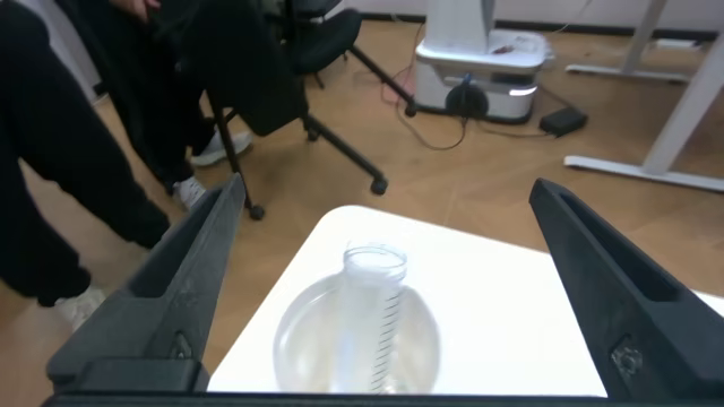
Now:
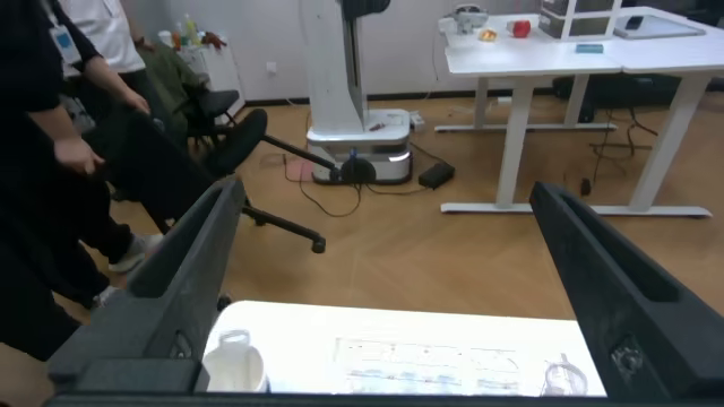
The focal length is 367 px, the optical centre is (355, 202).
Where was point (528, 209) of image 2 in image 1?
[687, 182]
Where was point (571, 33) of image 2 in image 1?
out of view
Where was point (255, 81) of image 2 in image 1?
out of view
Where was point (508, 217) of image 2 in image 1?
[654, 187]
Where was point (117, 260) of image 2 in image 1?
[199, 152]
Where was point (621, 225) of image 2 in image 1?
out of view
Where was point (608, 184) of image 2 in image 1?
out of view
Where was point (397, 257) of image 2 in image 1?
[502, 207]
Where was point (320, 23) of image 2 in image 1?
out of view
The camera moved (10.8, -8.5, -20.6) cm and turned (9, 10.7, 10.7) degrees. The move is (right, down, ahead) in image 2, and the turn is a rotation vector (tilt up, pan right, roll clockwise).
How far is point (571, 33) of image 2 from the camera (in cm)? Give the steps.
In image 1: out of view, so can't triangulate
Depth ≈ 158.5 cm
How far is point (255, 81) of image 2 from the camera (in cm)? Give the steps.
In image 1: out of view, so can't triangulate
Depth ≈ 324.3 cm
